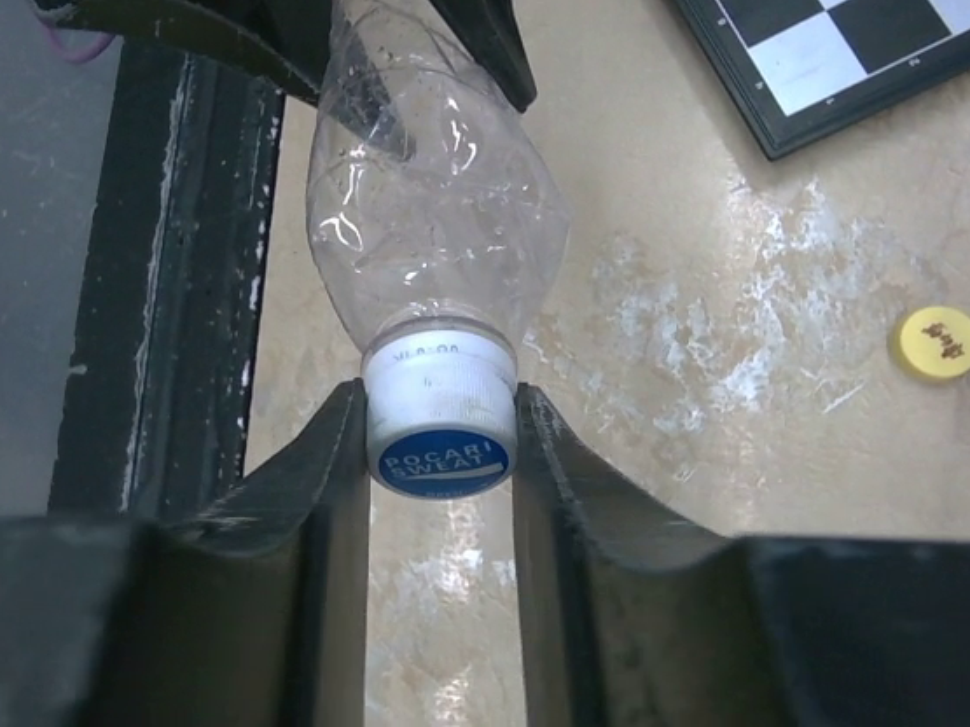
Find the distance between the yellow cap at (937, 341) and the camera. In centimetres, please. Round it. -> The camera is separated from the yellow cap at (937, 341) by 27 cm.
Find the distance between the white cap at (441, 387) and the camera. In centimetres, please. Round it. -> The camera is separated from the white cap at (441, 387) by 12 cm.
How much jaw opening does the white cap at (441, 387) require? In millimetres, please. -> The span of the white cap at (441, 387) from edge to edge is 26 mm.
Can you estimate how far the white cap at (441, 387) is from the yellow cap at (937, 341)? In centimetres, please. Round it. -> Between the yellow cap at (937, 341) and the white cap at (441, 387), the distance is 24 cm.
